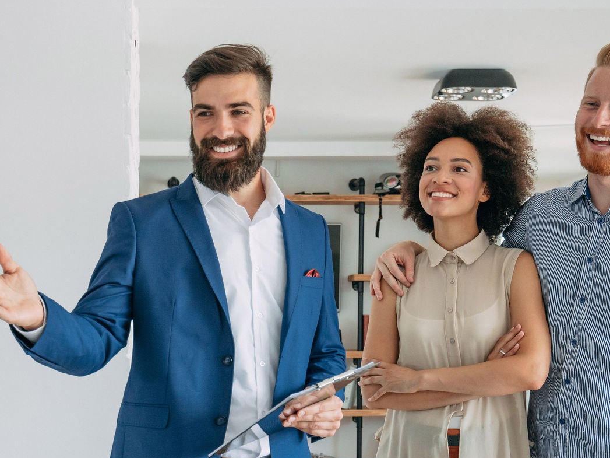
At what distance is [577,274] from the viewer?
186 centimetres

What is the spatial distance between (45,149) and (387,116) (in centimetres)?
325

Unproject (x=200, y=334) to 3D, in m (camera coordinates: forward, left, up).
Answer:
(1.76, 0.20, -0.21)

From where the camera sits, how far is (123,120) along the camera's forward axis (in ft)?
9.94

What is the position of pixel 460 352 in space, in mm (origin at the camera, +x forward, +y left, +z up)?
(1879, -334, -264)

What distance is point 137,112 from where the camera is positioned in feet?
10.3

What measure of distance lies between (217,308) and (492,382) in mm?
572

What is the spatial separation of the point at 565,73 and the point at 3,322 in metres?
3.12

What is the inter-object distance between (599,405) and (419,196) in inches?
26.0

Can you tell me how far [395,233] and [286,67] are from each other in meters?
3.05

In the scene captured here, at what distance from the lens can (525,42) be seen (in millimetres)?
4092

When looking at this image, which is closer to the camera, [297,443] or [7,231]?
[297,443]

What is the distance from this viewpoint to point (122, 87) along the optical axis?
305cm

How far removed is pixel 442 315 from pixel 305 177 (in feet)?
18.0

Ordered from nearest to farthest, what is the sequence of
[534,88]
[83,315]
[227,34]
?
[83,315] → [227,34] → [534,88]

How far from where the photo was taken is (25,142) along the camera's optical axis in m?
3.03

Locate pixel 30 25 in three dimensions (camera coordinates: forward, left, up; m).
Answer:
(3.07, 0.90, 0.67)

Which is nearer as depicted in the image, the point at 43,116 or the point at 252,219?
the point at 252,219

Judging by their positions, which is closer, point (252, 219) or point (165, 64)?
point (252, 219)

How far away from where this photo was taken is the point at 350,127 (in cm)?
632

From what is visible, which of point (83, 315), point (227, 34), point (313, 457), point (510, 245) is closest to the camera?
point (83, 315)

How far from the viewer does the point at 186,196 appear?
1.86 m

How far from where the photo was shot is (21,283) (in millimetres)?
1539
